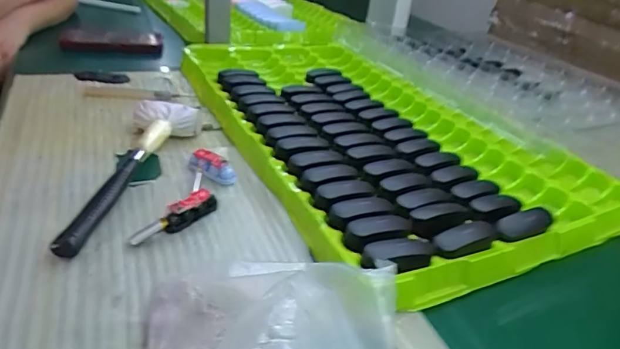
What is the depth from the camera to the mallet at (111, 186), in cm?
45.1
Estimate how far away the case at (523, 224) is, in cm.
43.8
